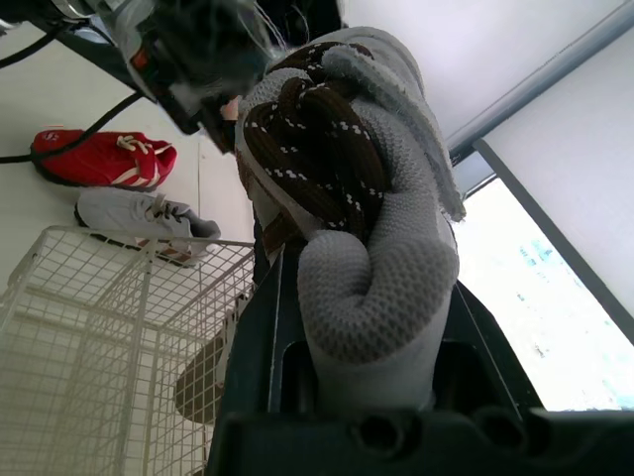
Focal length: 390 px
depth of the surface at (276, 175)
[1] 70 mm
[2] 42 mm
[1]
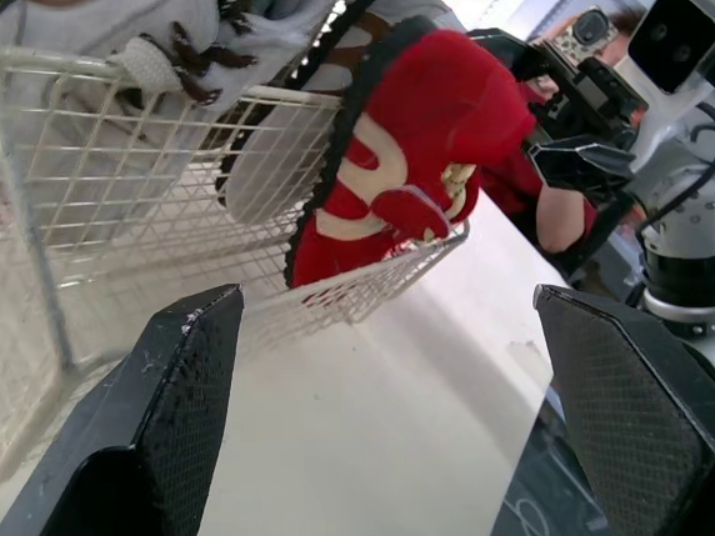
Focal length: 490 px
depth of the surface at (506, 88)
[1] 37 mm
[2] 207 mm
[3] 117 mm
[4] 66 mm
[2]
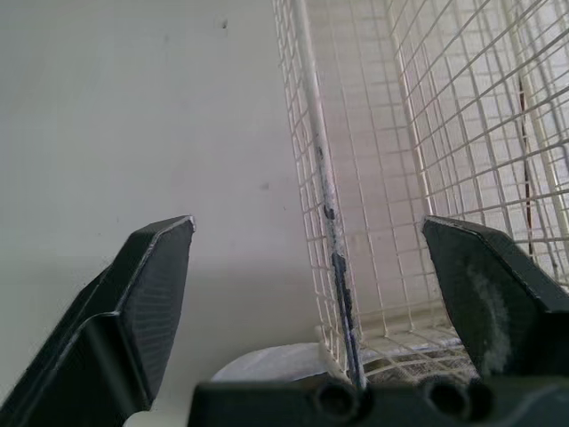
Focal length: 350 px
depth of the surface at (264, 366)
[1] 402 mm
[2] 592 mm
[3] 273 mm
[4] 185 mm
[4]
